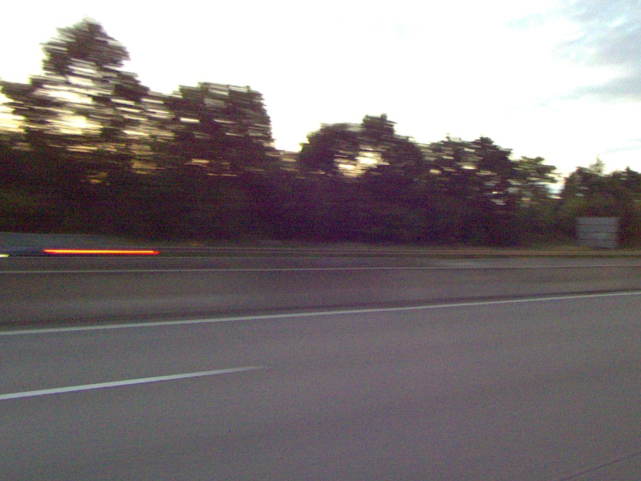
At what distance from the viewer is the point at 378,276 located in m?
11.6

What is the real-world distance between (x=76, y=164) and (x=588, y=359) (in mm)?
37200

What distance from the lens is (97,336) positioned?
7.42 m

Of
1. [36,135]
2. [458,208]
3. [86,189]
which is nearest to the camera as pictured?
[36,135]

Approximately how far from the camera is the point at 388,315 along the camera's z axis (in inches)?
383

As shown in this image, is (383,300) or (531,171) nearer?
(383,300)

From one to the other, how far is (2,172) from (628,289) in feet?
124

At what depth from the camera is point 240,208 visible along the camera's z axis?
123ft

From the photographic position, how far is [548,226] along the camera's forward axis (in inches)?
2297

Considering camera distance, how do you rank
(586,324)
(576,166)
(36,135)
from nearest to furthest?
(586,324), (36,135), (576,166)

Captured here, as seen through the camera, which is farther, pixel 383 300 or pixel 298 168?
pixel 298 168

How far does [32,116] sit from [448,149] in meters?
36.1

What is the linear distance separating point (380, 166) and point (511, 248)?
51.2 feet

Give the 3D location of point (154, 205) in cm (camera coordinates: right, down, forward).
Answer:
(-1185, -240, 3633)

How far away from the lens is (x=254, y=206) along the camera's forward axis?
3974cm

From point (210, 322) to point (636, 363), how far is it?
656 cm

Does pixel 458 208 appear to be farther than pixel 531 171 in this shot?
No

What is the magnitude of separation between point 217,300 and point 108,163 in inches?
1063

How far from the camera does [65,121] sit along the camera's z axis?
37.2 m

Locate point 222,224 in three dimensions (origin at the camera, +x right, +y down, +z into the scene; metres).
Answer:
(-7.05, -1.15, 36.48)

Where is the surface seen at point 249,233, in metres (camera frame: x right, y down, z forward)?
(-5.45, -0.53, 38.66)

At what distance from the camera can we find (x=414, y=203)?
46.4m

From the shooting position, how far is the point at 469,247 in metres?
42.0
